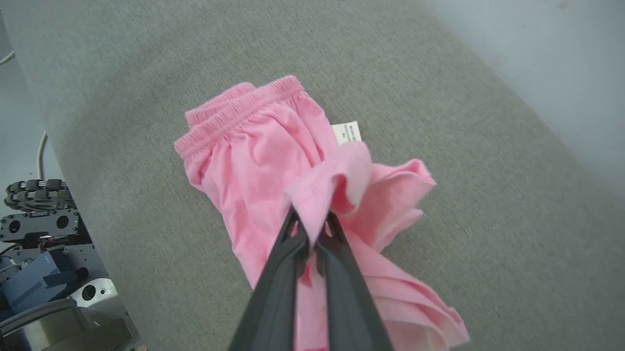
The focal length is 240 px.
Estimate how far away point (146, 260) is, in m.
0.235
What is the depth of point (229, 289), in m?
0.220
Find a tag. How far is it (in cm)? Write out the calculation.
Position in the image: (345, 130)
Edges: (334, 135), (359, 129)
Size in the image = sqrt((359 - 334)^2 + (135 - 129)^2) = 26 px
Actual size ≈ 2.7 cm
Depth = focal length * actual size / size in the image = 240 * 2.7 / 26 = 24.9 cm
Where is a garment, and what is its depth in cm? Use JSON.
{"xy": [267, 164], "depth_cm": 20.5}
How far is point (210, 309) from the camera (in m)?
0.220
